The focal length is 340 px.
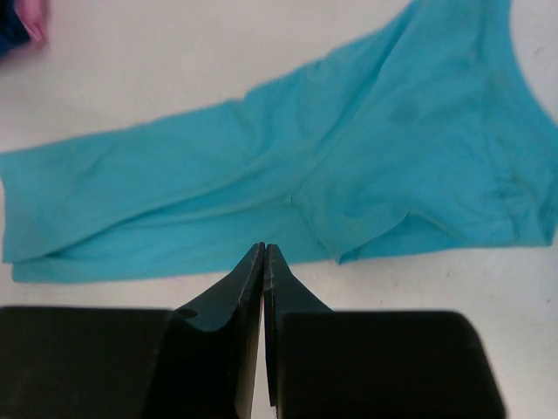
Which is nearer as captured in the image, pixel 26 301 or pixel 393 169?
pixel 393 169

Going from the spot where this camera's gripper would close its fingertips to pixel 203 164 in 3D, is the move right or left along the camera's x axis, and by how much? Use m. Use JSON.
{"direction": "left", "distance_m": 0.078}

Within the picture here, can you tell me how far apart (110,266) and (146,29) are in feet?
0.949

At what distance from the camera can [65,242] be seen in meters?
0.437

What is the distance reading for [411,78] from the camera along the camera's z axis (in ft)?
1.060

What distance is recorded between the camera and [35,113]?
0.454 meters

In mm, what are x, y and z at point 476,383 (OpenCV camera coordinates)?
(18, 15, 31)

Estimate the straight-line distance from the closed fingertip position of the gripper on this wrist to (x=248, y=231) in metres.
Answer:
0.220

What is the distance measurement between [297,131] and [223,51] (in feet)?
0.412

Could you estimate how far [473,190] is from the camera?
31.1 cm

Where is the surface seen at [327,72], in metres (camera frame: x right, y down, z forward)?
(0.049, -0.143, 0.344)

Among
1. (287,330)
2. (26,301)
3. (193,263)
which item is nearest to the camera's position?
(287,330)

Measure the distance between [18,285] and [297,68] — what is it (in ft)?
1.536

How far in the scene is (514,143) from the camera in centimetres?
30.2

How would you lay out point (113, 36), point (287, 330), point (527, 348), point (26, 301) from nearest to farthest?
point (287, 330), point (527, 348), point (113, 36), point (26, 301)

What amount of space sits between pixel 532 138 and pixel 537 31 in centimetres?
9.2

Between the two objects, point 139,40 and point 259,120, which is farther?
point 139,40

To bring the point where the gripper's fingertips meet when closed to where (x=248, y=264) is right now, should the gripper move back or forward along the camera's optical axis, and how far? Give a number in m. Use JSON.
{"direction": "back", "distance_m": 0.030}

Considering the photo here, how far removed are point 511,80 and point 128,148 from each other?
40.8cm

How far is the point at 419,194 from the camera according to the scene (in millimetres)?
323

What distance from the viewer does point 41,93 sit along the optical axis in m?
0.451

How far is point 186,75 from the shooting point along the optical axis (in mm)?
387

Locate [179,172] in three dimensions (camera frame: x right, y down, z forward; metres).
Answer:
(-0.114, -0.048, 0.389)

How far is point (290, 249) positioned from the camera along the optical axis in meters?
0.357

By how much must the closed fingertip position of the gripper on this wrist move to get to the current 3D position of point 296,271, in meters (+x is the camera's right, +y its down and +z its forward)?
(0.024, 0.042, 0.209)

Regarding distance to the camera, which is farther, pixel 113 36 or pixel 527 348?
pixel 113 36

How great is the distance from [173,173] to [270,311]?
341 millimetres
